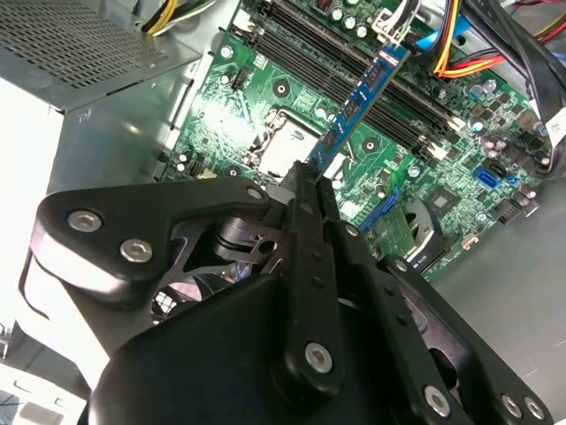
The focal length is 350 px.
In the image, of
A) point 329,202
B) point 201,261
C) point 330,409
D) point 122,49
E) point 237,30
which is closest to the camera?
point 330,409

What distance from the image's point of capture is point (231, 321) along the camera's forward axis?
0.239ft

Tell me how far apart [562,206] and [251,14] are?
23.4 centimetres

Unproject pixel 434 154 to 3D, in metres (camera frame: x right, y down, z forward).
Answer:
(0.102, -0.037, 0.232)

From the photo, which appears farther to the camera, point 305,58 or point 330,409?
point 305,58

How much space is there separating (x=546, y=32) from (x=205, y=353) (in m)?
0.204

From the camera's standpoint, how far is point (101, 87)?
141 mm

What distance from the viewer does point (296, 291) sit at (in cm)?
7.9

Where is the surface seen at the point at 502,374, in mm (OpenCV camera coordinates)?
(57, 42, 90)

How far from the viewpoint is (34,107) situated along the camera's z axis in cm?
11.5

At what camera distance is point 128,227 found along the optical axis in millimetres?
78

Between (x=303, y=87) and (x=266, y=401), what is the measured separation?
0.213 metres

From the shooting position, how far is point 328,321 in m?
0.075

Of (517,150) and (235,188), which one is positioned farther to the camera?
(517,150)

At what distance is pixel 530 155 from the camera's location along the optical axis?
21.7 centimetres

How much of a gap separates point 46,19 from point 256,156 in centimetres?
14.5

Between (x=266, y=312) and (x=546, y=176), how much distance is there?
0.651ft

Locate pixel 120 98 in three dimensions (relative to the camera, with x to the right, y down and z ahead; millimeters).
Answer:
(-70, -48, 151)

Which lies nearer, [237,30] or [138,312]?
[138,312]

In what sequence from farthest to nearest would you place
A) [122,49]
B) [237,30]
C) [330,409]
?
1. [237,30]
2. [122,49]
3. [330,409]

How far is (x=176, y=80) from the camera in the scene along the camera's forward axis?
8.54 inches

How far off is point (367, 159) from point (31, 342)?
0.238 meters

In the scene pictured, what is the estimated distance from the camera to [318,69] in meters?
0.227
